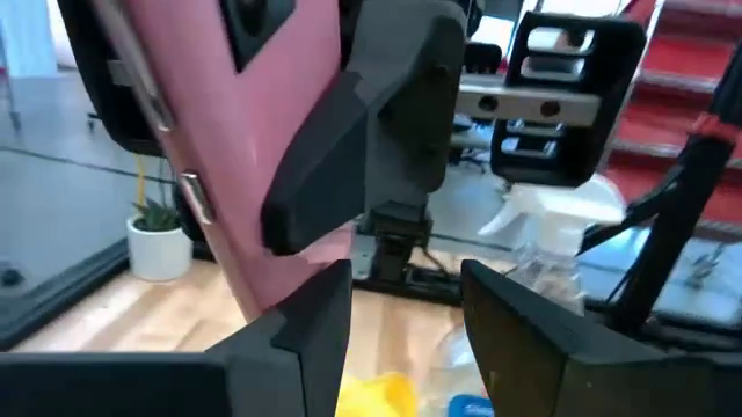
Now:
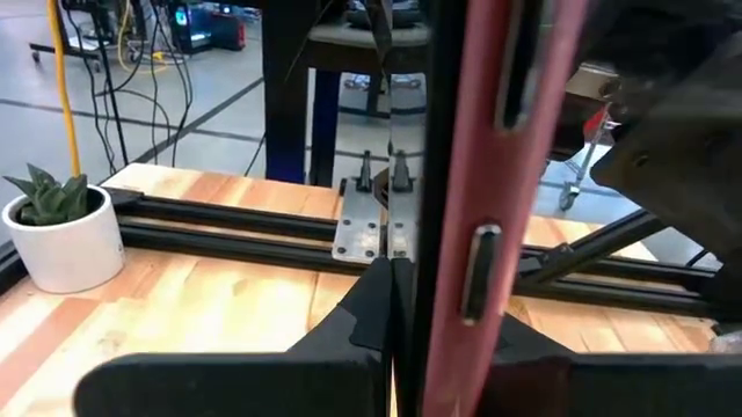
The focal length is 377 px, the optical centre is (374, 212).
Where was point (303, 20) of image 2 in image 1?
hidden
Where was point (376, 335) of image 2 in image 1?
on the gripper
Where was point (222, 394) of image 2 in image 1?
on the gripper
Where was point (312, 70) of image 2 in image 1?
hidden
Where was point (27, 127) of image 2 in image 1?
[76, 182]
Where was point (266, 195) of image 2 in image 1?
hidden
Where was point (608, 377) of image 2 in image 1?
on the gripper
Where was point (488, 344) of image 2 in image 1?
on the gripper
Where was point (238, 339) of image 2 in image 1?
hidden
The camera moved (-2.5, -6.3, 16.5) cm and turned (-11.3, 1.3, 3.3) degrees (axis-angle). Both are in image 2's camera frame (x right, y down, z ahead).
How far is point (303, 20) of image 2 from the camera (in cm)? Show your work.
Same point in image 1: hidden, so can't triangulate
Depth ≈ 57.9 cm
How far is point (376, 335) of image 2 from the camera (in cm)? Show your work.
Same point in image 1: it moves with the camera, so can't triangulate
Depth ≈ 6.3 cm
